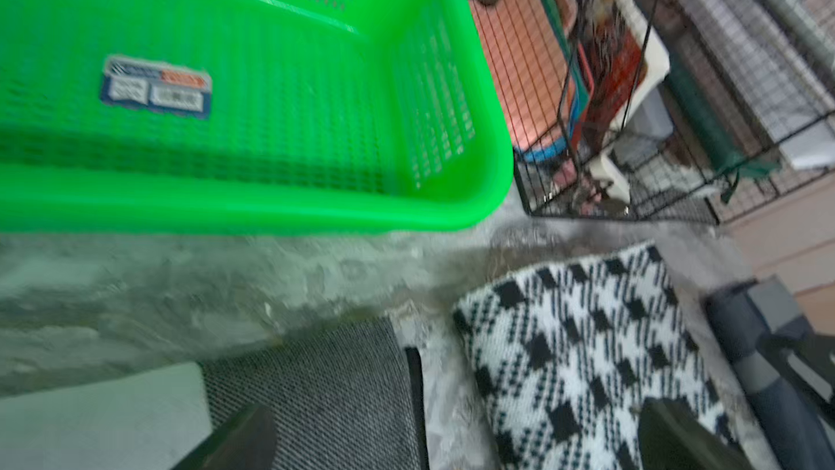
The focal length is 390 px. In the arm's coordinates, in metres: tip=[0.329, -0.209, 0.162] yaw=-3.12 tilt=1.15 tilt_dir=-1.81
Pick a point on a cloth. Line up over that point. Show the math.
Cloth: pixel (579, 341)
Going straight down, the gripper lands at: (320, 449)
Offset right in the picture: about 0.167 m
Offset up in the picture: about 0.065 m
Picture right, in the arm's axes = (cos(yaw), sin(yaw)) = (cos(-3.12), sin(-3.12)) = (-1.000, -0.022)
Picture up, in the arm's axes = (-sin(yaw), cos(yaw)) = (0.022, -1.000)
Move = offset right * picture right + offset up * picture up = 0.167 * (-1.000, -0.022) + 0.065 * (0.022, -1.000) = (-0.166, -0.069) m
New position = tip + move = (0.329, -0.209) + (-0.166, -0.069) = (0.163, -0.278) m
Length of the move = sqrt((-0.166)^2 + (-0.069)^2) = 0.180 m
Already lined up (within 0.02 m)? 0.180 >= 0.02, so no
